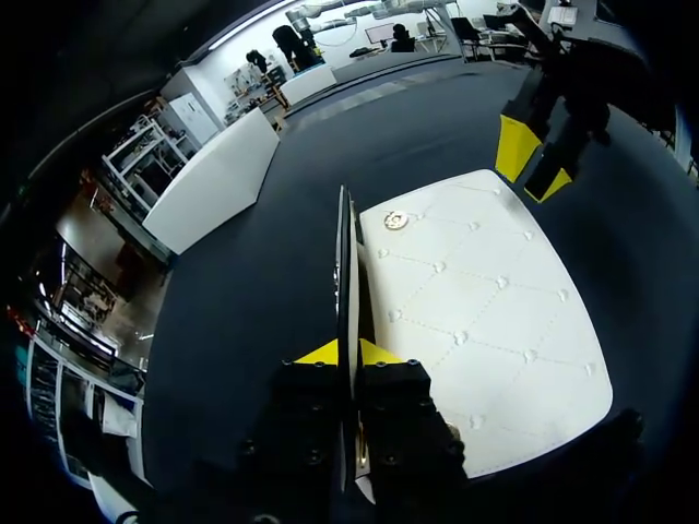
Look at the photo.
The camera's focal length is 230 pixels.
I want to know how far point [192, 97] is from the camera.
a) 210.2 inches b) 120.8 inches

b)

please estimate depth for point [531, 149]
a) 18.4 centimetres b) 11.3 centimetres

b)

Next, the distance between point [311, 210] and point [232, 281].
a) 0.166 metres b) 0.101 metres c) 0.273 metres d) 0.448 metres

a)

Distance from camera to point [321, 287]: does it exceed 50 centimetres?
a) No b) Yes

a)

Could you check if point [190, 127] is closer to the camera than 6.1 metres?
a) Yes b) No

a)

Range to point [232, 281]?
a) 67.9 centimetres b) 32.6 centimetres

b)

